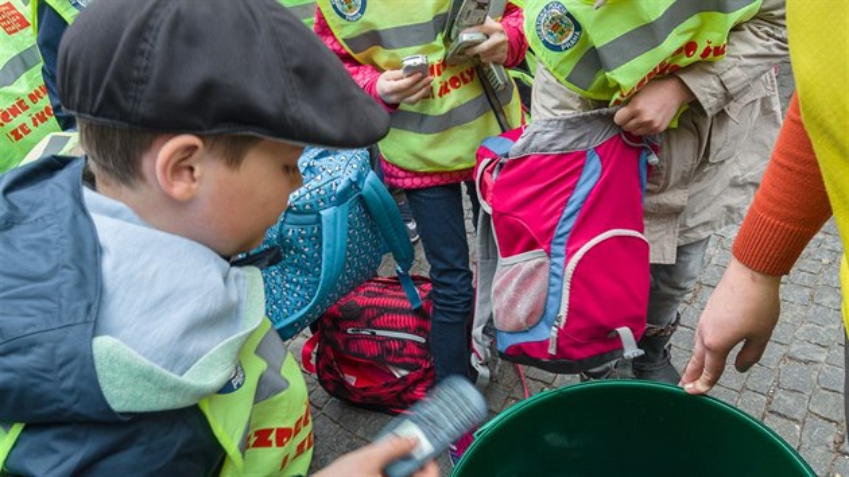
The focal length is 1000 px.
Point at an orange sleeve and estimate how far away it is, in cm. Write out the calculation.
Location: (784, 204)
Edge pixels: (766, 272), (795, 94)
Apparent size = √((795 − 766)² + (272 − 94)²) = 180 px
True size ≈ 22.7 cm
Depth = focal length × true size ÷ apparent size = 1000 × 22.7 ÷ 180 = 126.1 cm
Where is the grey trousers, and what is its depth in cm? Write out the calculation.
Location: (674, 283)
Edge pixels: (648, 326), (702, 239)
Apparent size = √((702 − 648)² + (326 − 239)²) = 102 px
True size ≈ 18.2 cm
Depth = focal length × true size ÷ apparent size = 1000 × 18.2 ÷ 102 = 178.4 cm
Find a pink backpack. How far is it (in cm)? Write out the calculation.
Location: (561, 243)
Edge pixels: (553, 369), (572, 116)
Apparent size = √((572 − 553)² + (369 − 116)²) = 254 px
True size ≈ 40.1 cm
Depth = focal length × true size ÷ apparent size = 1000 × 40.1 ÷ 254 = 157.9 cm
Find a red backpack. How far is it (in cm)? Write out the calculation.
Location: (375, 346)
Edge pixels: (341, 398), (419, 276)
Apparent size = √((419 − 341)² + (398 − 276)²) = 145 px
True size ≈ 29.7 cm
Depth = focal length × true size ÷ apparent size = 1000 × 29.7 ÷ 145 = 204.8 cm
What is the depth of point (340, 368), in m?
2.114
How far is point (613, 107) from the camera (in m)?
1.551
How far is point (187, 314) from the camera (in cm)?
114.9
